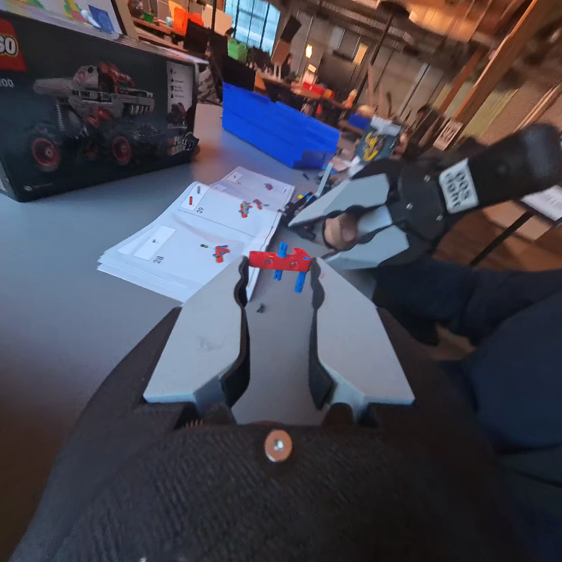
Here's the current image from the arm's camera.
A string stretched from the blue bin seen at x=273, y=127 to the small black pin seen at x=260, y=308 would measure 54.7 cm.
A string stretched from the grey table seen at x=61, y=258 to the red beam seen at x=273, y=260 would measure 19.5 cm.
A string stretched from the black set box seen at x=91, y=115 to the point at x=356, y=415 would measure 36.3 cm.
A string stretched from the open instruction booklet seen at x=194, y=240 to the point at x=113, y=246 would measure 7.6 cm.
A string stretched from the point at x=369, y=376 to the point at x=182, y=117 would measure 44.9 cm.
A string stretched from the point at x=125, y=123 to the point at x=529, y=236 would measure 568.7 cm.
